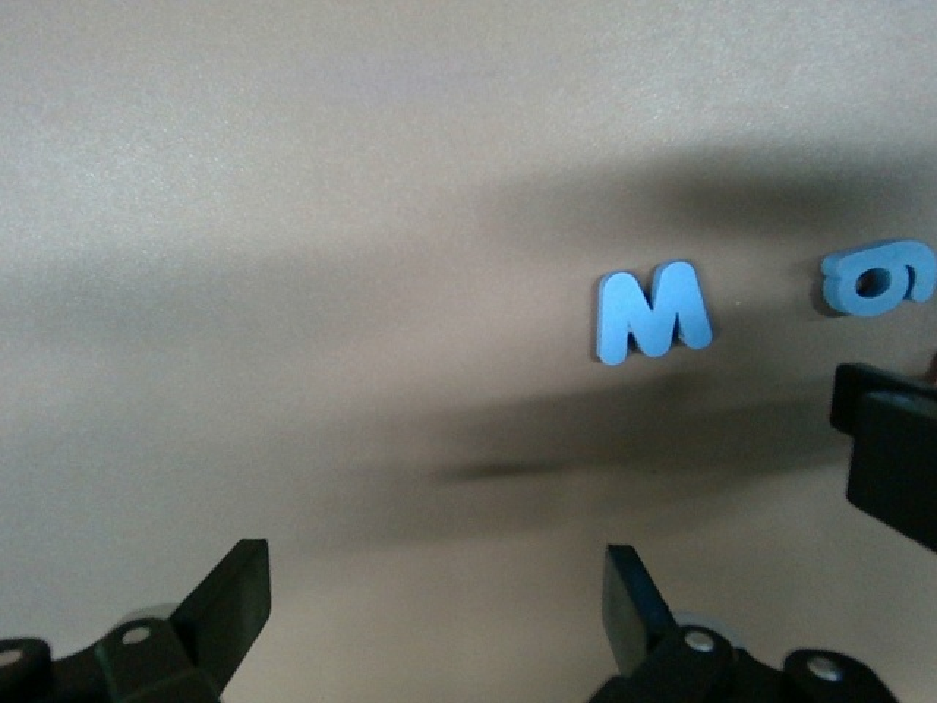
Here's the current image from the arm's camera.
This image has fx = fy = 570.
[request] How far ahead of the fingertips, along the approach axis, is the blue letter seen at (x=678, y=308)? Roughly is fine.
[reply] approx. 0.03 metres
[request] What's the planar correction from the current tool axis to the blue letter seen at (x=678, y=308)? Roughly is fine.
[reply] right: 0.08 metres / up: 0.08 metres
